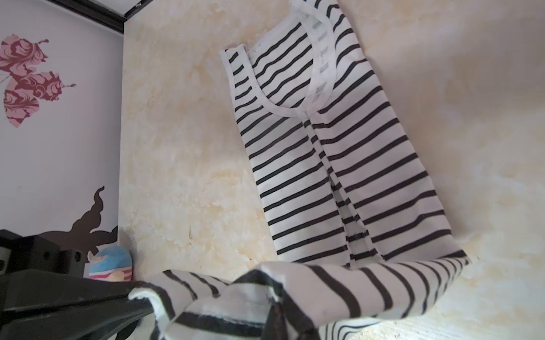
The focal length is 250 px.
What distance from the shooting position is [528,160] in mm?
179

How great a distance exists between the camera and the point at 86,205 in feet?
2.08

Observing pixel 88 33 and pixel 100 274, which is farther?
pixel 88 33

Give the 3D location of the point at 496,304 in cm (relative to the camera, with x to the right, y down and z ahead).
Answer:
(18.2, 10.2, 18.7)

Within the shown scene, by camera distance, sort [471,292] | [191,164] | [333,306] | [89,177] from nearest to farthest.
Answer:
[333,306], [471,292], [191,164], [89,177]

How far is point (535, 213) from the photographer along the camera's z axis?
175mm

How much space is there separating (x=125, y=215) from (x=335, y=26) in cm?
57.3

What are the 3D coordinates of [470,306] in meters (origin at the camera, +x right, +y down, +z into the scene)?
(0.168, 0.109, 0.197)

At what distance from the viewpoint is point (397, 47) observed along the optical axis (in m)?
0.24

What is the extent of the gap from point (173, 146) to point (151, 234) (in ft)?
0.58

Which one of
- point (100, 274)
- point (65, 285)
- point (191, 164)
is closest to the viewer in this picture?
point (65, 285)

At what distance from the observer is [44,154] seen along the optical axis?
577mm

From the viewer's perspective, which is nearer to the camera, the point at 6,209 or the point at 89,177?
the point at 6,209

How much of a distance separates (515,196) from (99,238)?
78.9cm

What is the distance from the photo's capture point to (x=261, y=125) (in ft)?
1.15

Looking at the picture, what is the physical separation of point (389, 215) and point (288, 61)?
217 mm

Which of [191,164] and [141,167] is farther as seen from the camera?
[141,167]

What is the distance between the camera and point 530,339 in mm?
174

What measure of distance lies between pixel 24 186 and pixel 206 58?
0.47 metres

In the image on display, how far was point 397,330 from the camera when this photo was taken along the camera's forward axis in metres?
0.23

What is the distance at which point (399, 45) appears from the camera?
24.1cm

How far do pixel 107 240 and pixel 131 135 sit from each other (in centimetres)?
27.1

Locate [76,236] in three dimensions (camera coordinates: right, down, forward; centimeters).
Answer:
(-45.6, 14.7, 61.7)
